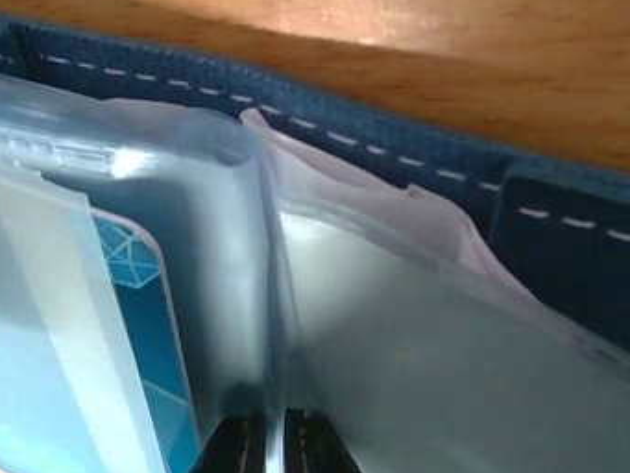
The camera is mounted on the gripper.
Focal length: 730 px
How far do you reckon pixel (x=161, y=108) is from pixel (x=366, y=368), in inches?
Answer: 1.2 inches
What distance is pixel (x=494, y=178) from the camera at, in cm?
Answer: 5.3 centimeters
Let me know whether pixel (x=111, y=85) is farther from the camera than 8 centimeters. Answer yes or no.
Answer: no
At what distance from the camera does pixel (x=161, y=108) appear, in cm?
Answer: 6.1 centimeters
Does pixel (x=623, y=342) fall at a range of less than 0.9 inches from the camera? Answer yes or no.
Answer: no
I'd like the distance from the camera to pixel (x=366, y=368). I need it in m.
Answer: 0.068 meters
